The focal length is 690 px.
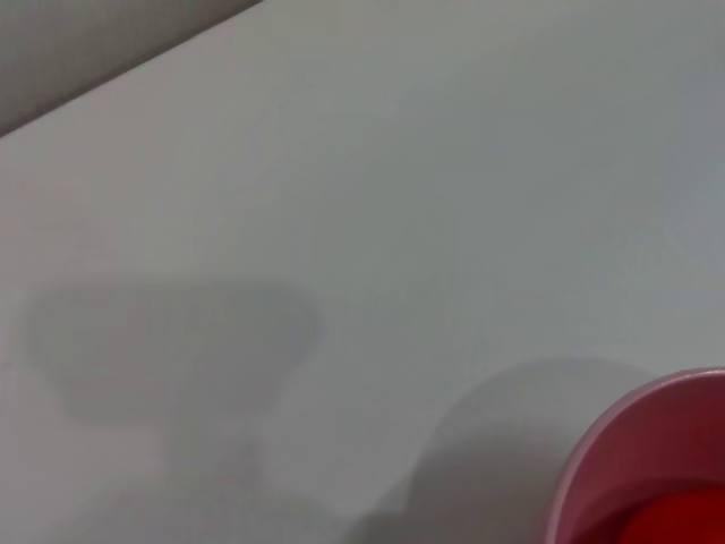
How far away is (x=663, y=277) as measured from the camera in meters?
0.28

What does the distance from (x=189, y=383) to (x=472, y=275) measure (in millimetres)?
116

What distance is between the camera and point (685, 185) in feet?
1.00

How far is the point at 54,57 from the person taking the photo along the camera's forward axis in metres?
0.30

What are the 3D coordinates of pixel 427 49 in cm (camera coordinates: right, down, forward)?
(3.4, -10.5, 32.4)

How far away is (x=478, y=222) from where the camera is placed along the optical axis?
0.28 m

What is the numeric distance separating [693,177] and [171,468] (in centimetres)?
24.9

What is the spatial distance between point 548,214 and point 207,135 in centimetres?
14.7

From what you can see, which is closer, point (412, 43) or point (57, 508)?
point (57, 508)

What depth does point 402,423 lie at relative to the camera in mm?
245

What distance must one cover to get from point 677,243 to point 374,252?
5.08 inches

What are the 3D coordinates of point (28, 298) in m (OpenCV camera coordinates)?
(-0.117, 0.008, 0.250)

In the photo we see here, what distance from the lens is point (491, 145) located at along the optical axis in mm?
303

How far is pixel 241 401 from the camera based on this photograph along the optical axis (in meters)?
0.24

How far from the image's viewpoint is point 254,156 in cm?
28.7

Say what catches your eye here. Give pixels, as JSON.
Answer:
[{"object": "pink bowl", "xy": [589, 459]}]
